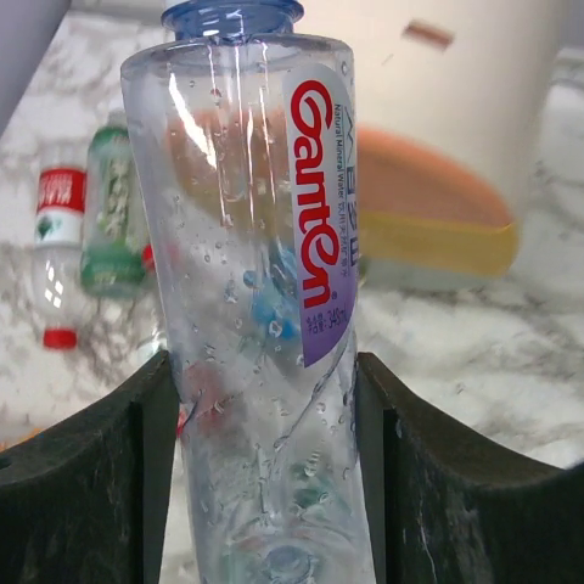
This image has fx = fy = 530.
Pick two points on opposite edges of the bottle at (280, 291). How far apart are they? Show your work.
True size ~ 5.0 cm
Edge pixels: (160, 295), (357, 289)
Size in pixels = sqrt((357 - 160)**2 + (295 - 289)**2) = 197 px
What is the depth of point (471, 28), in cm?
24.8
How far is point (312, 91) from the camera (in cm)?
11.5
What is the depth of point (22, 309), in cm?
60.4
